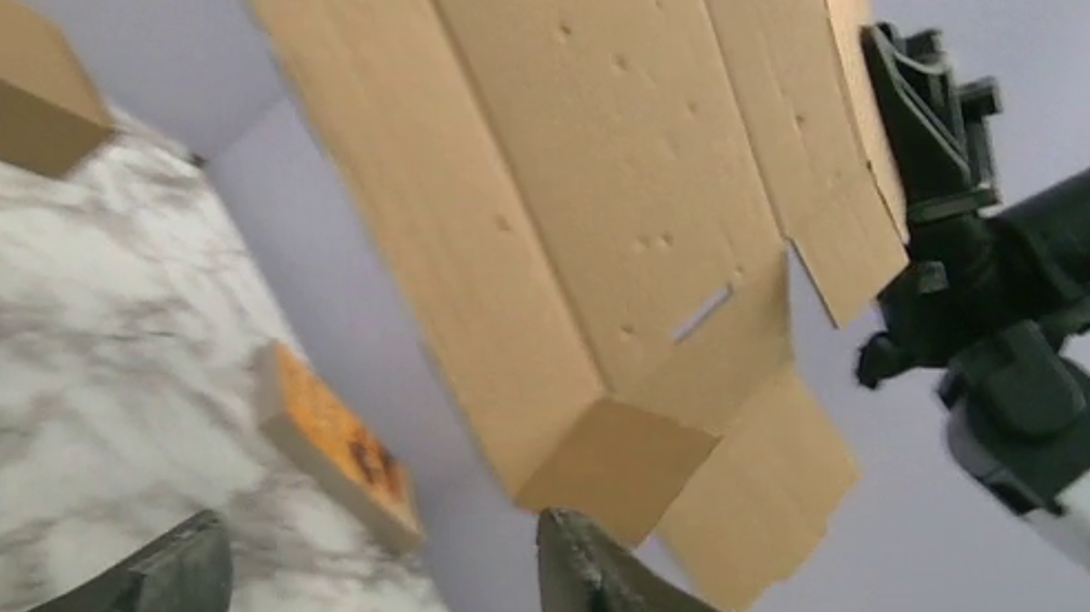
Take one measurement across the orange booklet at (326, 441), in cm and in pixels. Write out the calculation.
True size: about 18.7 cm
Edge pixels: (257, 369), (420, 538)
Size in pixels = sqrt((420 - 257)^2 + (538 - 369)^2) = 235 px
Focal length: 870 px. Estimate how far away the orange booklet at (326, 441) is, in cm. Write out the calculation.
Distance from the camera = focal length * true size / size in pixels = 870 * 18.7 / 235 = 69.2 cm
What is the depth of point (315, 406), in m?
0.672
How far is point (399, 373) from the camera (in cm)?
80.5
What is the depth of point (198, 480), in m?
0.506
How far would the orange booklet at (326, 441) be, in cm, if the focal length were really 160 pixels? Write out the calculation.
Distance from the camera = focal length * true size / size in pixels = 160 * 18.7 / 235 = 12.7 cm
